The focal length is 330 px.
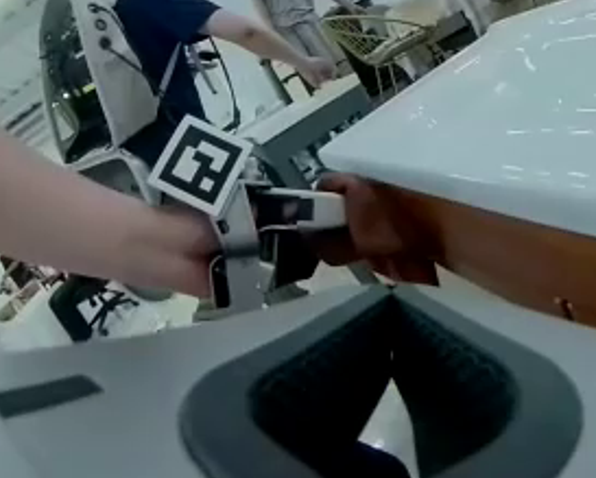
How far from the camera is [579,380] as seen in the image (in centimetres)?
5.3

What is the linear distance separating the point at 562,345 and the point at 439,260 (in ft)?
0.78

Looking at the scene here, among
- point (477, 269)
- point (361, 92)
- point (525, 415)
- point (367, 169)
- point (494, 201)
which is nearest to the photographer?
point (525, 415)

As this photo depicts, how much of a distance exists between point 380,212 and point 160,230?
18.0 centimetres

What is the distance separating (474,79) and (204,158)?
0.936ft

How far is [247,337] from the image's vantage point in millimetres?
88

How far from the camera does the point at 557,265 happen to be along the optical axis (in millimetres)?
130

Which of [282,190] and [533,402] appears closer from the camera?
[533,402]

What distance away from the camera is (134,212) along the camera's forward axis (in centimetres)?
26.6

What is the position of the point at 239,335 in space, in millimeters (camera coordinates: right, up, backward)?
(-15, -24, -89)

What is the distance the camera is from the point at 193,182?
0.860 ft

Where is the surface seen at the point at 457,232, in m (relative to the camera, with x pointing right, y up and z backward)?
(0.105, 0.000, -0.208)

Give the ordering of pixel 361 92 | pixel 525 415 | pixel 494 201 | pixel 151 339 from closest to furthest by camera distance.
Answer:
pixel 525 415, pixel 151 339, pixel 494 201, pixel 361 92

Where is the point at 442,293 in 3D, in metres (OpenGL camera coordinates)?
(0.043, -0.019, -0.099)

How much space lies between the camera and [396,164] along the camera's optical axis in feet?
0.74

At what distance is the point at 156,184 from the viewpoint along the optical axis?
0.26 meters

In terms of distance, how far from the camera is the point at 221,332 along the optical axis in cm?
9.1

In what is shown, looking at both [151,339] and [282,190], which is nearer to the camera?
[151,339]

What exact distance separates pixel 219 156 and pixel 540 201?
229 mm

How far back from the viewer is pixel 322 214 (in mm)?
286

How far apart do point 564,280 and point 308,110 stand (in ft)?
3.26

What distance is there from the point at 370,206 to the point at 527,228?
162 mm

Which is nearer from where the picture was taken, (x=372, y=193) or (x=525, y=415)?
(x=525, y=415)
